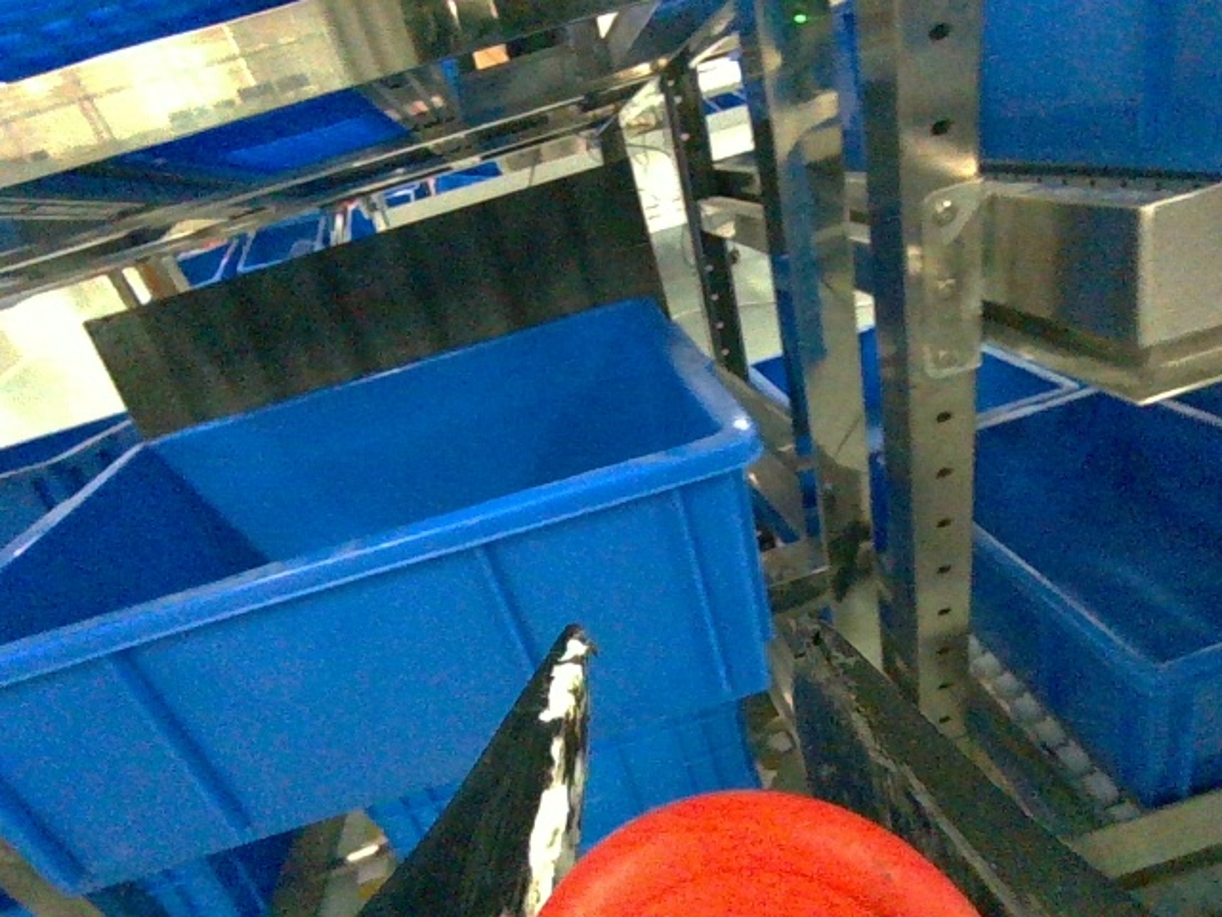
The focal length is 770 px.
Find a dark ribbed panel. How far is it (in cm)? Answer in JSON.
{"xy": [382, 306], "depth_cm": 66.4}
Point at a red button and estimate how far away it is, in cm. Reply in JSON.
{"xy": [764, 860], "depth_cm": 6.7}
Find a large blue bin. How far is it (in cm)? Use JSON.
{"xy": [411, 554], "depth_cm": 36.1}
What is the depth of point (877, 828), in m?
0.07
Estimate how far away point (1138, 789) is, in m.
0.69
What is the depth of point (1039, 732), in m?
0.78
